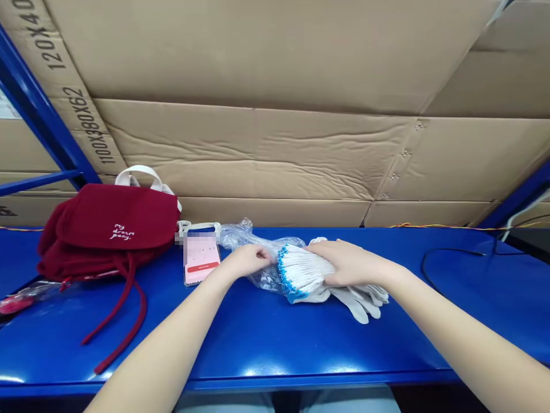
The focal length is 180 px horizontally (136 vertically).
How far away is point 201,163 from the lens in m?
0.448

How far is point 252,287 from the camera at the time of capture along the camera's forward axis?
34.5 centimetres

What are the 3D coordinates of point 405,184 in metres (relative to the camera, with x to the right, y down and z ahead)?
(0.366, -0.084, 0.517)

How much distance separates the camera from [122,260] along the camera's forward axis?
13.18 inches

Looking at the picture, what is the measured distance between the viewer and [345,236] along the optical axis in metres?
0.567

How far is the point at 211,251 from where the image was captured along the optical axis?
426 mm

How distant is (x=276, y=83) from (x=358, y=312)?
0.550 m

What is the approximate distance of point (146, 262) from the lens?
39.2 cm

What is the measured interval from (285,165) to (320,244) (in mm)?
266

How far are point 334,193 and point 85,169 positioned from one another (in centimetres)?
63.5

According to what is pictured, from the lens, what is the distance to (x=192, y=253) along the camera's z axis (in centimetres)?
41.8

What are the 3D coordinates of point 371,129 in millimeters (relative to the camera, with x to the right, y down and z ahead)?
(213, -226, 406)

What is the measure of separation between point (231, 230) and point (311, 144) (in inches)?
13.47

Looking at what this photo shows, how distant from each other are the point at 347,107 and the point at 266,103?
16.5 centimetres

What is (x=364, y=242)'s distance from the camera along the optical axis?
0.534 metres

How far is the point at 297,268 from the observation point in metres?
0.325

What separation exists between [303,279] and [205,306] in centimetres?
15.8

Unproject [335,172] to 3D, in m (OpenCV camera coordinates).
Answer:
(0.158, -0.119, 0.477)
